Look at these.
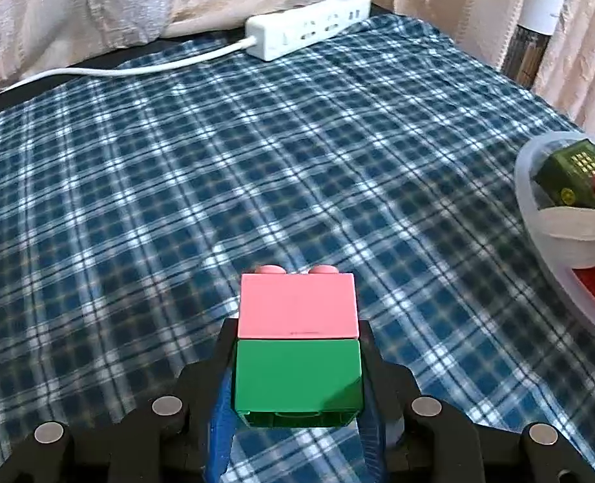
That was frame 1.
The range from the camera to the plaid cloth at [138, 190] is 25.7cm.
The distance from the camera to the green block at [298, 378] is 9.3cm.
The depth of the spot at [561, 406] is 16.9cm.
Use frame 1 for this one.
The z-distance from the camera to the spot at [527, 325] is 20.2cm.
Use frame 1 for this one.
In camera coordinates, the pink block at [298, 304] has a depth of 10.3cm.
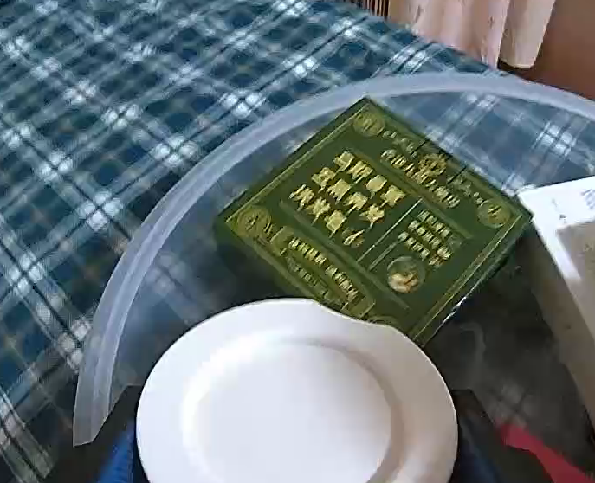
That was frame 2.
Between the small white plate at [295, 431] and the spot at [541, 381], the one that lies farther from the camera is the spot at [541, 381].
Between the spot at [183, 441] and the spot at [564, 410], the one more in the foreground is the spot at [183, 441].
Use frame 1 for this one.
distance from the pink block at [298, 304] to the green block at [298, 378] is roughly 2.0cm
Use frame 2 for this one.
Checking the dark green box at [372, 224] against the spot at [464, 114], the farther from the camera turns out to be the spot at [464, 114].
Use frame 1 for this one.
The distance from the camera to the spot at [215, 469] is 6.9cm.
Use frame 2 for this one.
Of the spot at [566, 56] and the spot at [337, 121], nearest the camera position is the spot at [337, 121].
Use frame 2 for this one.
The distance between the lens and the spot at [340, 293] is 13.1cm.
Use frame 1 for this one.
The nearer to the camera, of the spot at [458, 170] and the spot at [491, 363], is the spot at [491, 363].
